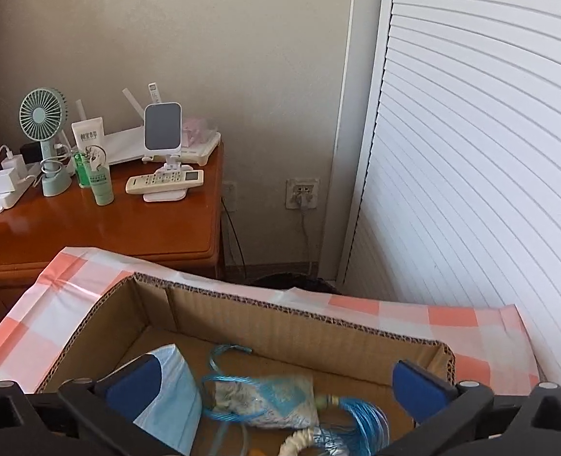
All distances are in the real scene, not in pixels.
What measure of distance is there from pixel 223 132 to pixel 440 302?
0.595 m

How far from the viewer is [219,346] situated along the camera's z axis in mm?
286

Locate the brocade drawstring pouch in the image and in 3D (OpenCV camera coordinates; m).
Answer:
[264, 400], at (-0.011, 0.117, 0.227)

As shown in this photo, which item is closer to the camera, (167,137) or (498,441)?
(498,441)

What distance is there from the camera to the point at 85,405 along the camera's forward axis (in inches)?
2.88

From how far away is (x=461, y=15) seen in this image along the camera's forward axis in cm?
40.9

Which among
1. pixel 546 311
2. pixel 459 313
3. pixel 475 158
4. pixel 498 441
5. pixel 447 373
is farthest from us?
pixel 475 158

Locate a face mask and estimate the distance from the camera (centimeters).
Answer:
[169,404], 20.4 centimeters

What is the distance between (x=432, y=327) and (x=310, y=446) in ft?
0.632

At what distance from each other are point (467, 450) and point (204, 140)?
73.2 centimetres

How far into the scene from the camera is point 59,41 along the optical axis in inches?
24.27

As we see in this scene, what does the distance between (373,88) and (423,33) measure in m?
0.231

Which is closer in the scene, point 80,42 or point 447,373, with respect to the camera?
point 447,373

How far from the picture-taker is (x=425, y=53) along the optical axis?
0.526 metres

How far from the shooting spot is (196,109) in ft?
2.569

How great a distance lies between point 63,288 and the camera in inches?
13.80

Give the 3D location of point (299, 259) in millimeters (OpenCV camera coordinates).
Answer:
(59, 94, 1098)

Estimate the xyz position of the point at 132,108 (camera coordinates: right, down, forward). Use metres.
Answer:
(-0.332, -0.278, 0.747)

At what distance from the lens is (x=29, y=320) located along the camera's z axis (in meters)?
0.311

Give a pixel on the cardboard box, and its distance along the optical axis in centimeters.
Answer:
(310, 332), 24.6 centimeters
